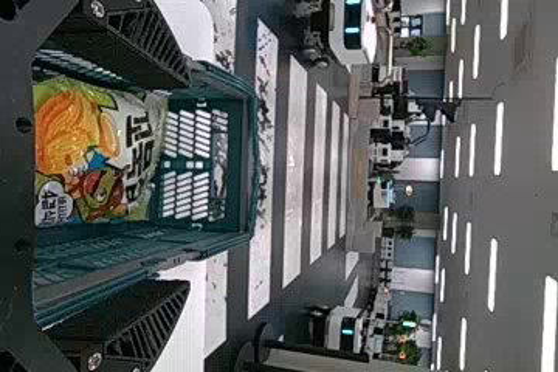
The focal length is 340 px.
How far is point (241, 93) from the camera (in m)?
0.434
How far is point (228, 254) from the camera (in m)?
2.190
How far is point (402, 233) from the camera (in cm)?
1321.2
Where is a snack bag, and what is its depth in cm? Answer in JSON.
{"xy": [98, 126], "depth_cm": 32.8}
